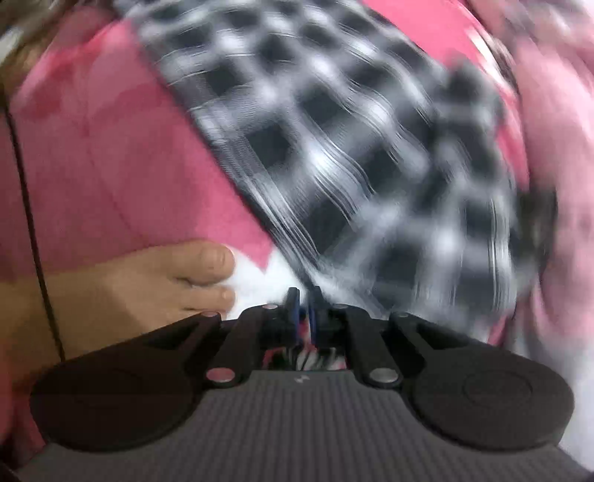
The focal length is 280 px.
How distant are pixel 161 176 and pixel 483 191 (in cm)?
23.4

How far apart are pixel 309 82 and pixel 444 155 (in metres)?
0.121

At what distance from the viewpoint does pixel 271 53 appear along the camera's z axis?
19.1 centimetres

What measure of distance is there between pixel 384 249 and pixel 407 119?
0.112m

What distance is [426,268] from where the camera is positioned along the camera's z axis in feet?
0.549

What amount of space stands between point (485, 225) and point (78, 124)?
0.323m

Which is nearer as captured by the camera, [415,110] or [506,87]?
[415,110]

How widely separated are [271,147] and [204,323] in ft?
0.415

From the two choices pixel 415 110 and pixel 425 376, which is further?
pixel 415 110

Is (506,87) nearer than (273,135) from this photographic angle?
No

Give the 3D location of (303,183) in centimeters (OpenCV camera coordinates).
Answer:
(0.0, -3.7, 17.0)

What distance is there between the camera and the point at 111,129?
0.495ft

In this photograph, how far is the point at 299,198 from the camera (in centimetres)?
16.7

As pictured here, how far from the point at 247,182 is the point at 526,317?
235 mm

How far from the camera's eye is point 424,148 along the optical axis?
0.634ft

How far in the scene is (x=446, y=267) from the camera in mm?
169

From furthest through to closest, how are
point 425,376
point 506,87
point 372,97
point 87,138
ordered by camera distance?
point 506,87 → point 372,97 → point 87,138 → point 425,376

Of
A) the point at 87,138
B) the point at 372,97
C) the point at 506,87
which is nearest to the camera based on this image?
the point at 87,138

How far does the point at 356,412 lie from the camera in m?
0.046

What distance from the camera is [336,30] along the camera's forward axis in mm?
210

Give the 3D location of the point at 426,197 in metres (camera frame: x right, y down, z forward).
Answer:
(0.088, -0.033, 0.182)

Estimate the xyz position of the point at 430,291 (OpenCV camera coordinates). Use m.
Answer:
(0.082, 0.031, 0.165)

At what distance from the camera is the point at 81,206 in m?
0.135
